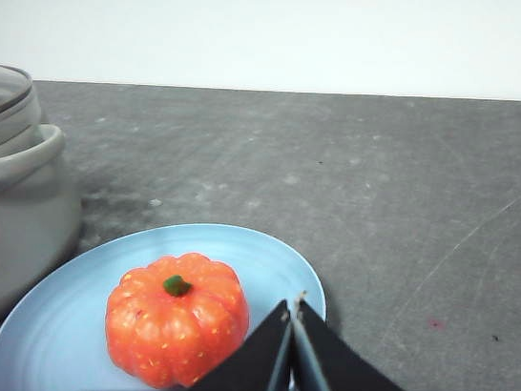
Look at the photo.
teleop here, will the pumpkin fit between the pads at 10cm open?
yes

